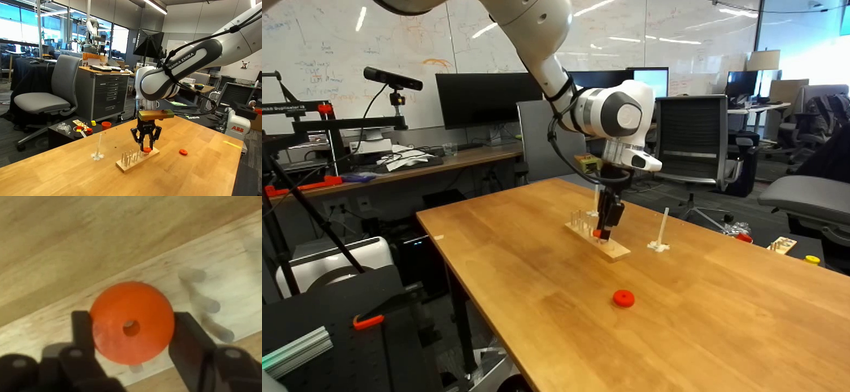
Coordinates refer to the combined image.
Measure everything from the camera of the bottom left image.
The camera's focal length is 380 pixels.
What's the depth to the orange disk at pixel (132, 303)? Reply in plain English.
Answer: The camera sees the orange disk at pixel (132, 303) at a depth of 16.0 cm.
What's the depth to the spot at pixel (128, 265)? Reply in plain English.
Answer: The camera sees the spot at pixel (128, 265) at a depth of 20.0 cm.
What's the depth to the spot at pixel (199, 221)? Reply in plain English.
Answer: The camera sees the spot at pixel (199, 221) at a depth of 20.1 cm.
